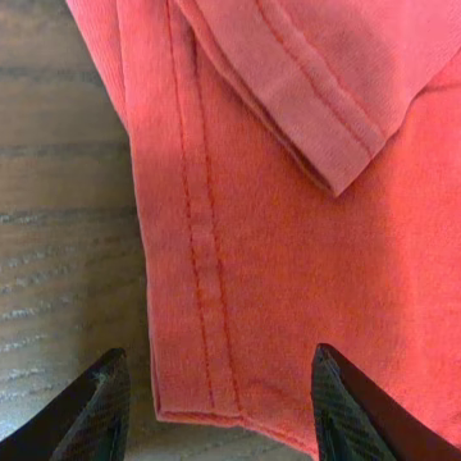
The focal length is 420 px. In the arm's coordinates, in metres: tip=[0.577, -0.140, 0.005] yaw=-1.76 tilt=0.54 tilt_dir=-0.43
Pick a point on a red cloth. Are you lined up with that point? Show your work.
Red cloth: at (450, 270)
Going straight down, the gripper lands at: (215, 378)
Offset right in the picture ≈ 0.060 m
Offset up in the picture ≈ 0.026 m
Picture right, in the arm's axes = (cos(yaw), sin(yaw)) = (cos(-1.76), sin(-1.76)) = (-0.188, -0.982)
Picture up, in the arm's axes = (-sin(yaw), cos(yaw)) = (0.982, -0.188)
Move = offset right × picture right + offset up × picture up = 0.060 × (-0.188, -0.982) + 0.026 × (0.982, -0.188) = (0.014, -0.064) m
New position = tip + move = (0.577, -0.140) + (0.014, -0.064) = (0.591, -0.204) m
Distance to move = √(0.014² + (-0.064)²) = 0.066 m
Lined up (within 0.02 m)? 0.066 ≥ 0.02, so no
